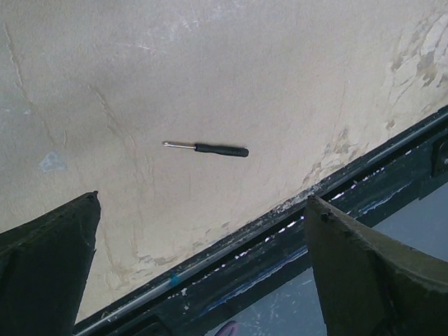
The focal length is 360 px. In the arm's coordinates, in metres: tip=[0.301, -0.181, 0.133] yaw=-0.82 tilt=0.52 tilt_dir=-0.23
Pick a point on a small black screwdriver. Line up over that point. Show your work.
Small black screwdriver: pixel (212, 149)
Where the gripper would land: (130, 91)
Error right in the picture ~ 0.062 m
Error up in the picture ~ -0.065 m
Picture right, in the arm's axes = (cos(yaw), sin(yaw)) = (cos(-0.82), sin(-0.82)) = (0.682, -0.731)
Picture up, in the arm's axes = (-sin(yaw), cos(yaw)) = (0.731, 0.682)
Move = error right * picture right + error up * picture up = 0.062 * (0.682, -0.731) + (-0.065) * (0.731, 0.682) = (-0.005, -0.090) m
Goal = tip + move = (0.301, -0.181) + (-0.005, -0.090) = (0.296, -0.271) m
Distance to move = sqrt((-0.005)**2 + (-0.090)**2) = 0.090 m
Already lined up (within 0.02 m)? 0.090 >= 0.02, so no
